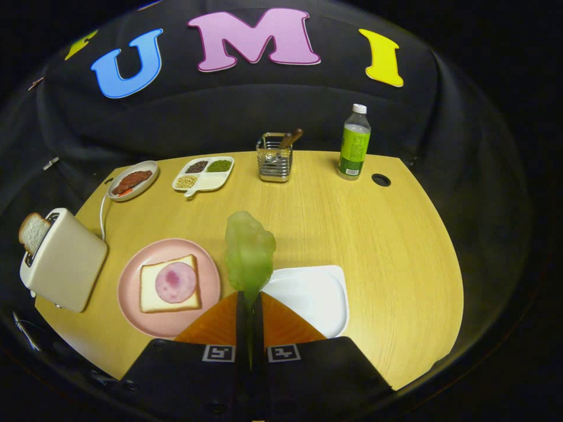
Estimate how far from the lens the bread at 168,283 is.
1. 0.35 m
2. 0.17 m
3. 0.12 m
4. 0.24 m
4. 0.24 m
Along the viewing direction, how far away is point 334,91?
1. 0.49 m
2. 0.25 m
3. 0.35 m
1. 0.49 m
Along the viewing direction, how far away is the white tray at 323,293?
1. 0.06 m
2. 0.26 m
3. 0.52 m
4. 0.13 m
2. 0.26 m
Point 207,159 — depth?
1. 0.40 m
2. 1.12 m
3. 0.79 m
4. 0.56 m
4. 0.56 m
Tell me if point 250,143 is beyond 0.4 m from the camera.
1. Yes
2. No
1. Yes
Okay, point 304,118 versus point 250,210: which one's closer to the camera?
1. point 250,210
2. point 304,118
1. point 250,210
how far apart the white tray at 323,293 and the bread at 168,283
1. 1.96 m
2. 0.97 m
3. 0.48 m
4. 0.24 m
4. 0.24 m
